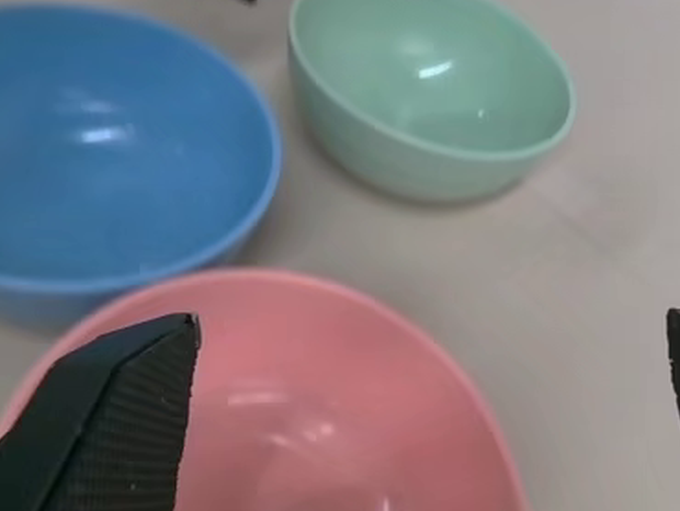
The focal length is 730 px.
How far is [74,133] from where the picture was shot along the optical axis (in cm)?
28.5

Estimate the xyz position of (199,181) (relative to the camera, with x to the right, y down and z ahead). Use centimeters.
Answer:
(-5.4, -2.9, 28.1)

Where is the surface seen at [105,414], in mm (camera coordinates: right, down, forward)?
(-22, 15, 70)

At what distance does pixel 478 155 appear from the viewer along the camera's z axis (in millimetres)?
284

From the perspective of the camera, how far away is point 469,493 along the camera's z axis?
0.694 feet

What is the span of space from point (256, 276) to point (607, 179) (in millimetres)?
235

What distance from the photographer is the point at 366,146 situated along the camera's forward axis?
11.20 inches

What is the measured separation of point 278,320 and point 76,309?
5.8cm

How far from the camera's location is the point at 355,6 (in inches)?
13.67

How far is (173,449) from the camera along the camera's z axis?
0.09m

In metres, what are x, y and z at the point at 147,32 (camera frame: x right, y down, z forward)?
(-0.073, -0.086, 0.280)

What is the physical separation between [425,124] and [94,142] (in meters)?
0.16

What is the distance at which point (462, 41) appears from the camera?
36.6 centimetres

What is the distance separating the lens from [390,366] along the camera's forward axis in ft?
0.75

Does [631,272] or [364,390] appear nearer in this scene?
[364,390]

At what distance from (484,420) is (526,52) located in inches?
8.26

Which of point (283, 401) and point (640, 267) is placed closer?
point (283, 401)

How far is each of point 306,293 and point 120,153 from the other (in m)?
0.11

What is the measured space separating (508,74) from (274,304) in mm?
200

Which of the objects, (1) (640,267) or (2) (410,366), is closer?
(2) (410,366)

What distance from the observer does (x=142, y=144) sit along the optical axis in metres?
0.29
